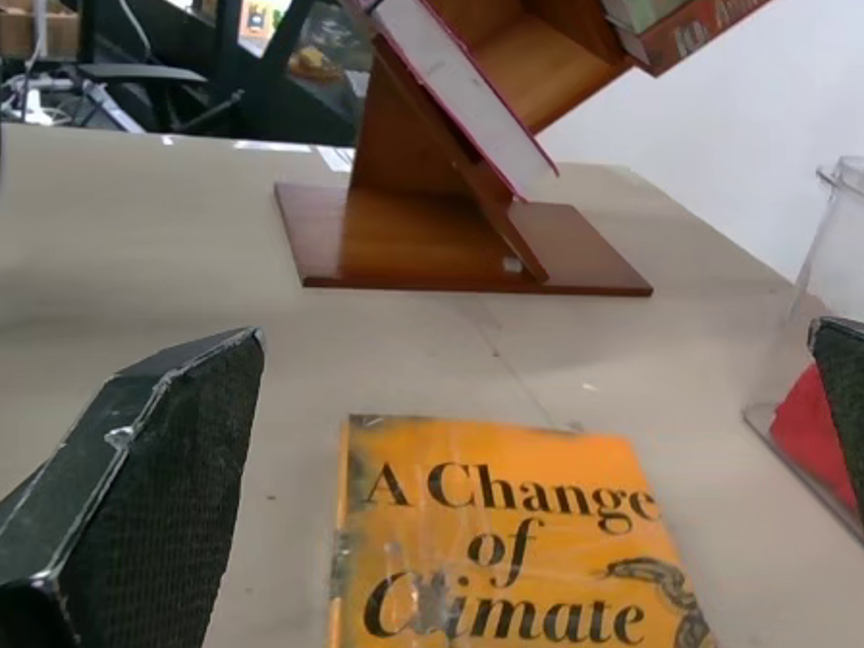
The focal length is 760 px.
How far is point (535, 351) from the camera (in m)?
0.517
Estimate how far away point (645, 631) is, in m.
0.300
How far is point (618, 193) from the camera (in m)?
0.843
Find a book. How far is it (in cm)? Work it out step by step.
Location: (512, 583)
Endpoints: (332, 571), (685, 571)
Size in the image = 685 − 332 = 353 px
Real size ≈ 15.3 cm
Depth = focal length × real size ÷ size in the image = 760 × 15.3 ÷ 353 = 32.9 cm
